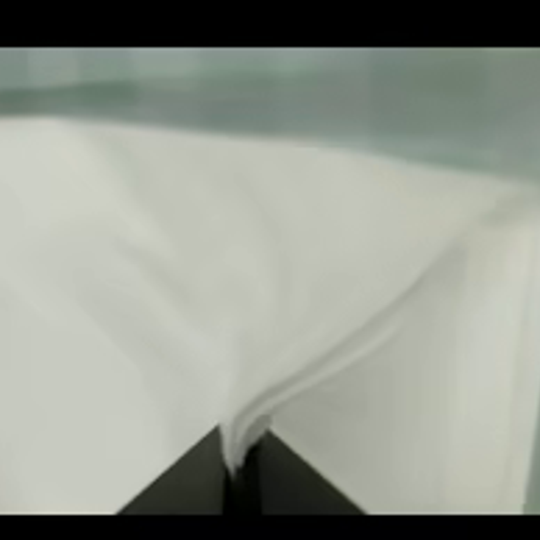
Operator: Camera-to-spot at (499, 115) range? Round it. Write numbers in words.
Robot: twenty centimetres
Operator: Identify the one closer to the camera: the spot at (302, 491) or the spot at (418, 146).
Robot: the spot at (302, 491)
Operator: Depth estimate for the spot at (530, 207), please. Round it. Write numbers in words.
Robot: twenty-one centimetres
Operator: How far is the spot at (488, 84) from the spot at (302, 491)? Round it. Write numbers in words.
Robot: thirteen centimetres
Operator: Find the distance between the spot at (527, 235) and the camera. Round it. Write numbers in words.
Robot: twenty-one centimetres
